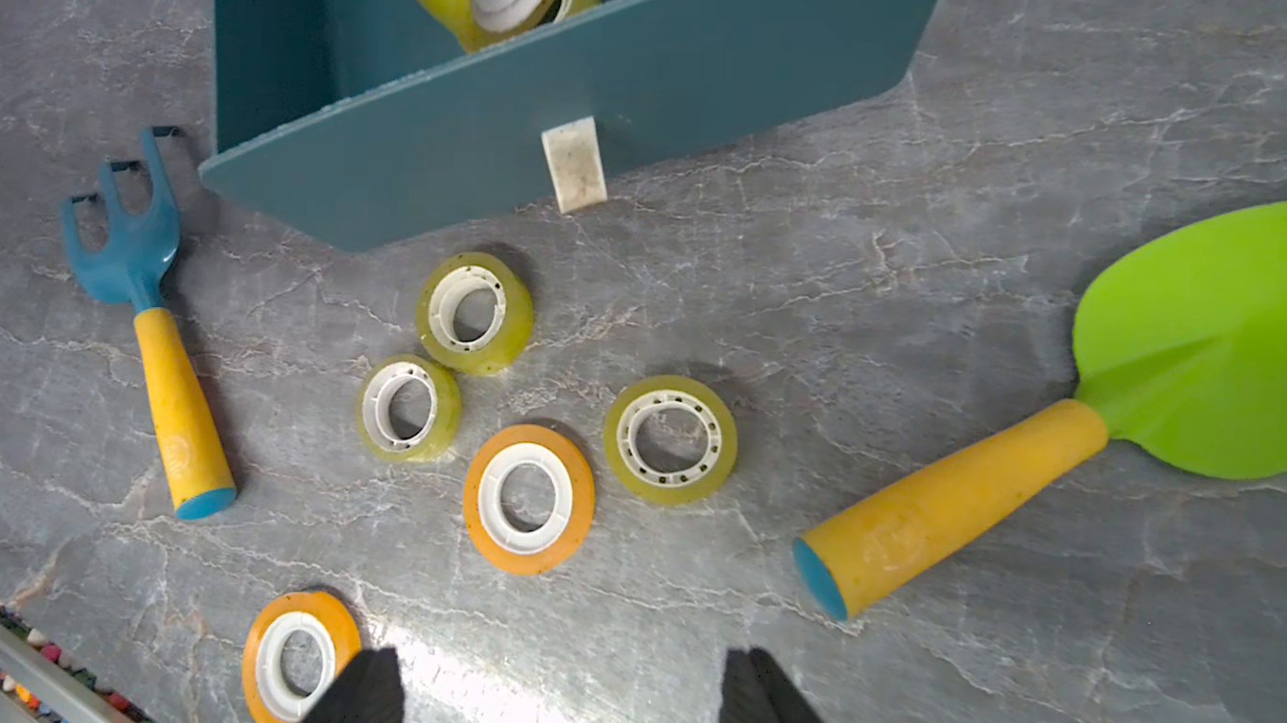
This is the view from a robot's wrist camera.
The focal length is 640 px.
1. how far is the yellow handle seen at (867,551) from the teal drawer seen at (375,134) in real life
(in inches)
Close to 6.9 inches.
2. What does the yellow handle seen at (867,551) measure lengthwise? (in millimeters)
My estimate is 105 millimeters.
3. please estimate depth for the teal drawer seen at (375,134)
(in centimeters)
Close to 15.6 centimeters.
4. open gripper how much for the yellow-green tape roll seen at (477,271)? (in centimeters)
The yellow-green tape roll seen at (477,271): about 5.1 centimeters.
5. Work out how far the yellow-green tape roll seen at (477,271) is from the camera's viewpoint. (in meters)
0.273 meters, roughly.
